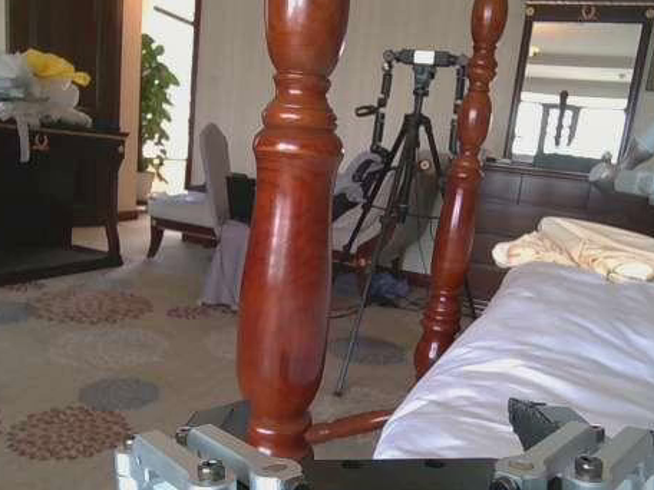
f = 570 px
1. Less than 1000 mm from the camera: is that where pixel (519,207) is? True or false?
false
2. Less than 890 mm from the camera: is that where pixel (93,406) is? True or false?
false
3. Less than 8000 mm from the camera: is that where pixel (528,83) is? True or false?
true
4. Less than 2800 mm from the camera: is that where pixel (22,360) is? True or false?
true
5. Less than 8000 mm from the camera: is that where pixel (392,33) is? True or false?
true
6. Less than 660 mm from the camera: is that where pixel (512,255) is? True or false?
false
